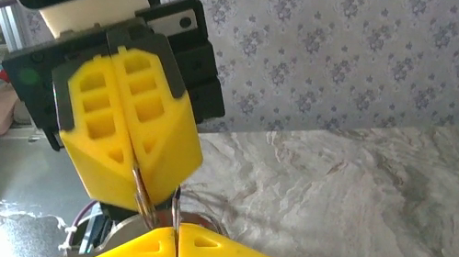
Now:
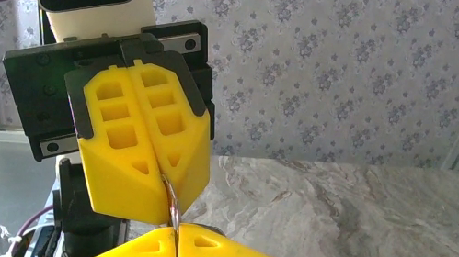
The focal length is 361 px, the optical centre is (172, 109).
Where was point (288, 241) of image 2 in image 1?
[347, 215]
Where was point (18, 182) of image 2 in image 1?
[70, 174]
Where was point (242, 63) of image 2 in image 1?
[281, 33]
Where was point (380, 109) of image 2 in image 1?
[445, 64]
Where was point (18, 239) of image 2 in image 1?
[74, 228]
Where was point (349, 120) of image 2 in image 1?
[409, 80]
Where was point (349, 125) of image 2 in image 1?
[409, 85]
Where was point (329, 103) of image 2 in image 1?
[384, 63]
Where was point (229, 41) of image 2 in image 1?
[265, 11]
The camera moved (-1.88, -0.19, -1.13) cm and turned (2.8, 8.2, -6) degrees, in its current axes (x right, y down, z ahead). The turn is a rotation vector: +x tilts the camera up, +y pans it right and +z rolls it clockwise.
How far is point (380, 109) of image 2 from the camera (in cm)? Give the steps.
Same point in image 1: (445, 64)
Lens distortion: small
Corrected for the turn = (445, 64) rotated by (-2.8, -8.2, 6) degrees = (373, 109)
Shift in x = 373 - 380 = -7 px, too small to triangulate
Depth by eye ≈ 74.8 cm
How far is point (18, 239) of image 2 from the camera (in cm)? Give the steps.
Same point in image 1: (74, 228)
Lens distortion: small
Corrected for the turn = (74, 228) rotated by (-2.8, -8.2, 6) degrees = (0, 240)
Shift in x = 0 - 18 = -18 px
Pixels from centre = 0 - 172 = -172 px
Depth = (focal length × move right - pixels from centre × move ahead) / shift = (361 × (-1.88) - (-172) × (-1.13)) / (-18) = (-678.68 - 194.36) / (-18) = -873.04 / (-18) = 48.5 cm
